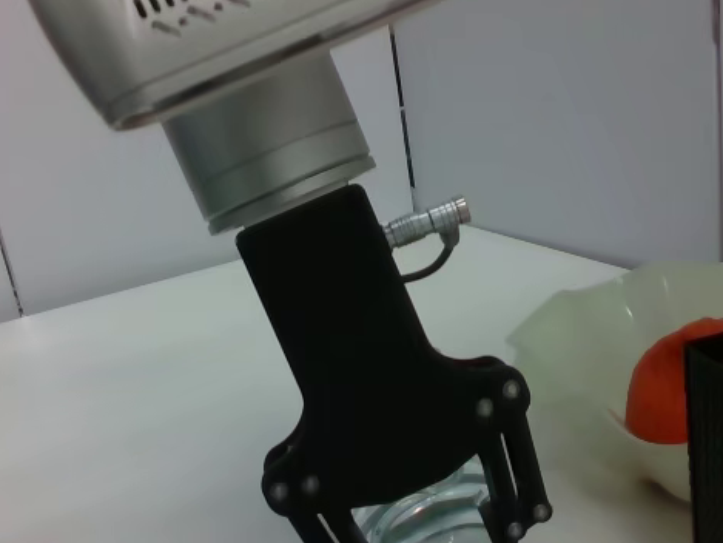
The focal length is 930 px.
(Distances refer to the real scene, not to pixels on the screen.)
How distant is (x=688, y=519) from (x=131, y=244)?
2.031 feet

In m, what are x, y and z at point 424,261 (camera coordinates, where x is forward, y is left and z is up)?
(0.815, -0.055, 0.009)

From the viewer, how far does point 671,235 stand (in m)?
0.670

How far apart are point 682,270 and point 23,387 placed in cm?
44.5

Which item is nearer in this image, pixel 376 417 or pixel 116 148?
pixel 376 417

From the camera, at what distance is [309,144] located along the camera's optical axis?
25.1 cm

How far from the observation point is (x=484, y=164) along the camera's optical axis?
0.857 metres

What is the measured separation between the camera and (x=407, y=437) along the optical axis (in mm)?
269

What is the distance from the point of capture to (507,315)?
2.161 feet

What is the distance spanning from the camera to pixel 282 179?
0.251 metres

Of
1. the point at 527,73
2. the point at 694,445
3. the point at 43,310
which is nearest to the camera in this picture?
the point at 694,445

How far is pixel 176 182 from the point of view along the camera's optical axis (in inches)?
34.96

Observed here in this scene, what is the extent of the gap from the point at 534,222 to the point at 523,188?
0.101 ft

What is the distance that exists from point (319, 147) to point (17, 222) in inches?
25.78

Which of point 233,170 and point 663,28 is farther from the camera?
point 663,28

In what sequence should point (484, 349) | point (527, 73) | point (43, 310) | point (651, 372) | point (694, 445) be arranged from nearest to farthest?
point (694, 445) → point (651, 372) → point (484, 349) → point (527, 73) → point (43, 310)

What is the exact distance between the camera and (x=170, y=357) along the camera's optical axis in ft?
2.213

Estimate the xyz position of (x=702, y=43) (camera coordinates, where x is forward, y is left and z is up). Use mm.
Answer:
(604, -216, 144)

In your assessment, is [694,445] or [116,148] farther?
[116,148]

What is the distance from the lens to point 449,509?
1.066ft

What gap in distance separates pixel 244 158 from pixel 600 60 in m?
0.501

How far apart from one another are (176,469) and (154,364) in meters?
0.173

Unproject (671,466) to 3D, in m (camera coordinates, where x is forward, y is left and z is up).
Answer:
(0.357, -0.119, -0.075)
